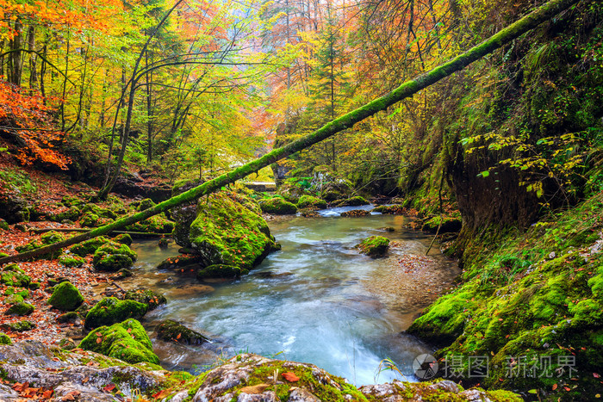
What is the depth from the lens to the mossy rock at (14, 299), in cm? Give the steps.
Edges: (4, 301), (23, 297)
Real span across the view ≈ 34.4 cm
Apparent span = √((23 − 4)² + (301 − 297)²) = 19 px
Focal length ≈ 280 px
Depth = focal length × real span / apparent span = 280 × 34.4 / 19 = 506.9 cm
